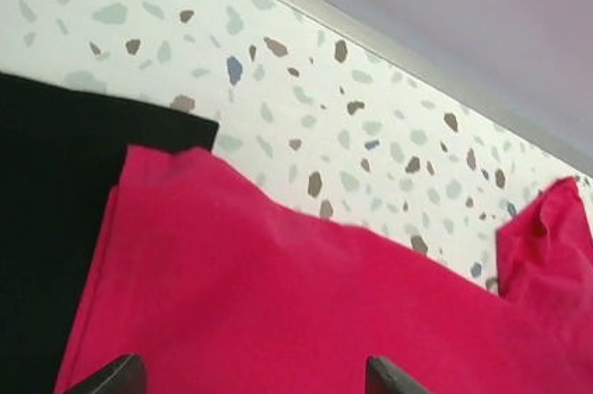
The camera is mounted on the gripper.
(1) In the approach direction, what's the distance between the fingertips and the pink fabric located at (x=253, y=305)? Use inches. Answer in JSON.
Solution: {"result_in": 6.1}
